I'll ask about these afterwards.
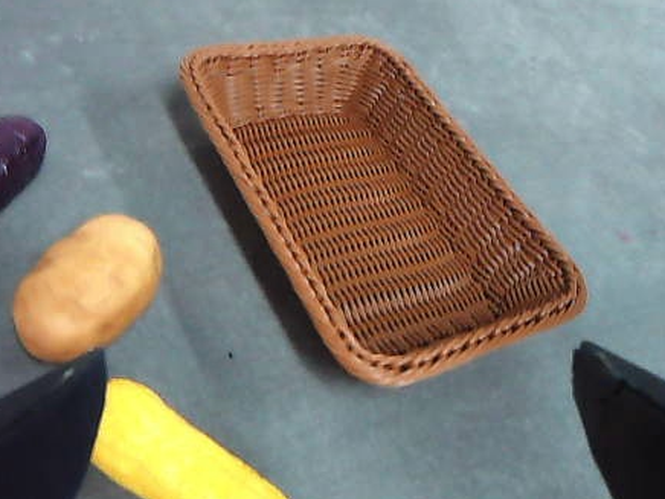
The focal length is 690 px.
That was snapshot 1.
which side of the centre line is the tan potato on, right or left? left
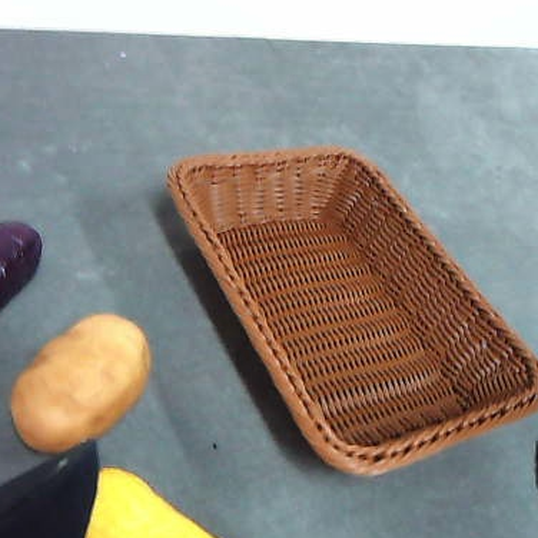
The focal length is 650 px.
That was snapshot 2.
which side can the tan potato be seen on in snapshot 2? left
